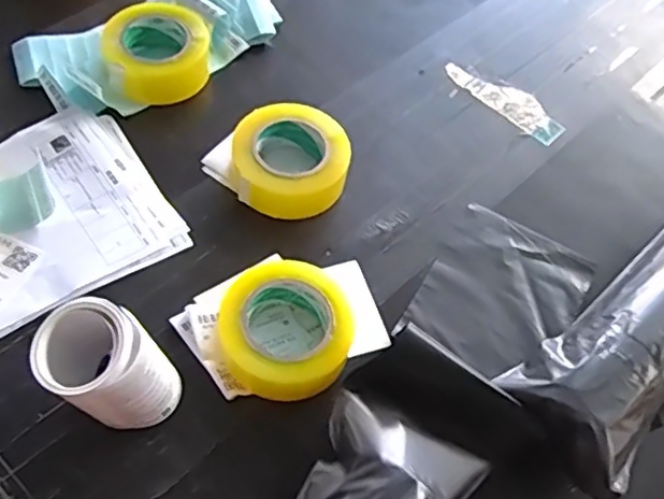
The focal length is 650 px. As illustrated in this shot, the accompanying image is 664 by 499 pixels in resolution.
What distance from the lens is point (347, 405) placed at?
556 mm

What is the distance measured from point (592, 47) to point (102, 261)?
692mm

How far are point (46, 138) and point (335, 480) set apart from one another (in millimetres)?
493

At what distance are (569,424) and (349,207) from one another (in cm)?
31.2

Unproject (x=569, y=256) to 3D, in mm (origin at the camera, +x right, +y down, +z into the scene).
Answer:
(254, 9, 723)

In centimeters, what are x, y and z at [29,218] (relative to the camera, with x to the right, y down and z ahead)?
(-32.4, -3.3, 67.6)

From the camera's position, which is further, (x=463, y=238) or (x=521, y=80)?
(x=521, y=80)

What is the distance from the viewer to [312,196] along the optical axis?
0.695 m

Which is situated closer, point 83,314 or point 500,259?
point 83,314

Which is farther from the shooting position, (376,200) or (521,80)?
(521,80)

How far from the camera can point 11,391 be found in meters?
0.574

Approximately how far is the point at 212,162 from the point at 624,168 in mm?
487

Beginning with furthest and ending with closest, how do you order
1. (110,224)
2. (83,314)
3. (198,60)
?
(198,60) > (110,224) > (83,314)

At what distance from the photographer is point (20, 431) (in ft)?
1.812

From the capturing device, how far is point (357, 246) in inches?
27.44

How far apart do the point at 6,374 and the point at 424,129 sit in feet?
1.758

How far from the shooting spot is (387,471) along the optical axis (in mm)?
492

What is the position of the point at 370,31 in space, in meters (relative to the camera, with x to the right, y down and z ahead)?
(0.049, -0.287, 0.888)

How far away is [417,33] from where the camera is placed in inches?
35.12

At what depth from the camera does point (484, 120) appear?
0.819 meters

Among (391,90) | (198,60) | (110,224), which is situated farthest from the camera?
(391,90)

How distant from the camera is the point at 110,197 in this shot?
68.6 cm

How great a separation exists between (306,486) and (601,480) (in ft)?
0.780
